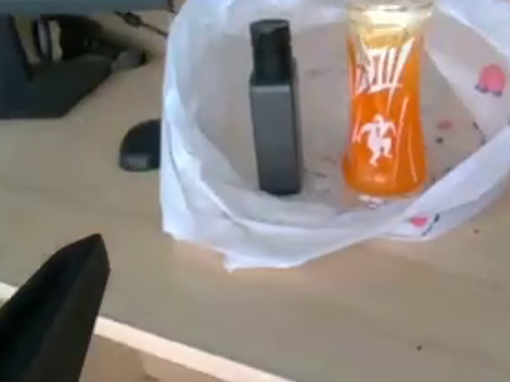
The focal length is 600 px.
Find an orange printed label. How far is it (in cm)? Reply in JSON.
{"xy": [386, 172], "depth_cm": 48.5}
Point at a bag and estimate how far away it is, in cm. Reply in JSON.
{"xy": [496, 81], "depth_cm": 54.3}
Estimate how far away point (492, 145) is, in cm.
45.8
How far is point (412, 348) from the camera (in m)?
0.382
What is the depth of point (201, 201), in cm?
46.1
